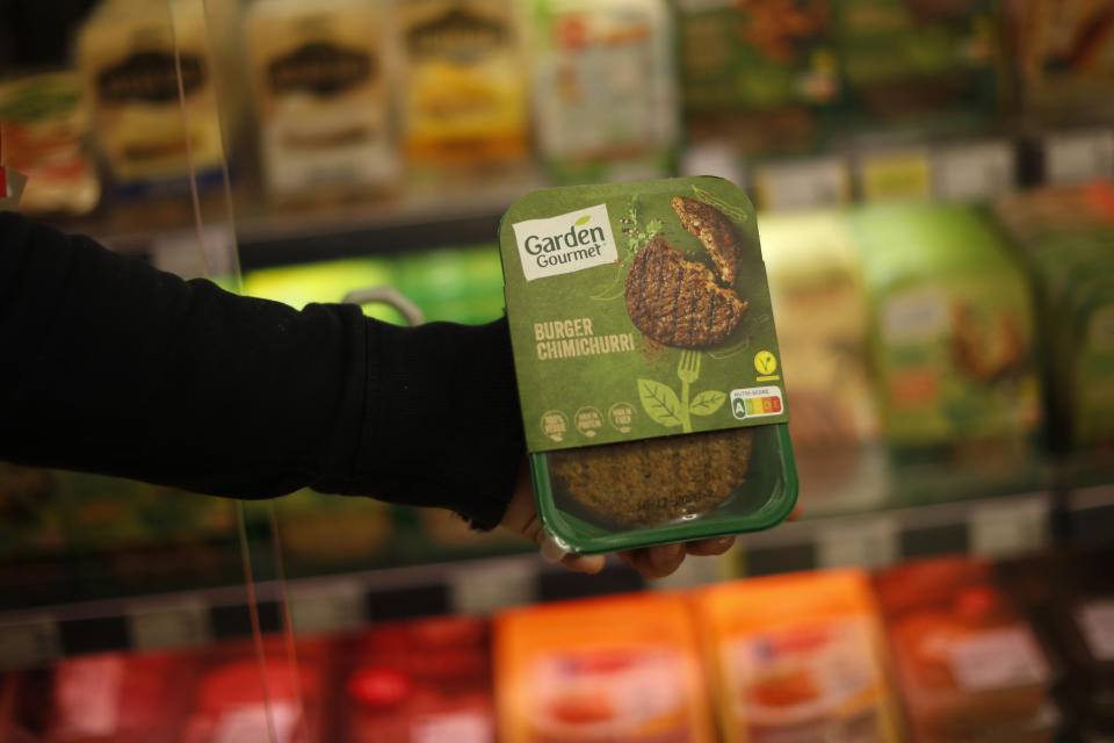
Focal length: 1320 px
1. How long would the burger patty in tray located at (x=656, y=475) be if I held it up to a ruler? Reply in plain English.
0.096m, roughly.
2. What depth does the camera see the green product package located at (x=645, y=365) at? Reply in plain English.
The green product package located at (x=645, y=365) sits about 0.662m away.
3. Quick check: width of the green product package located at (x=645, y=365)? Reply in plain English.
0.131m or so.
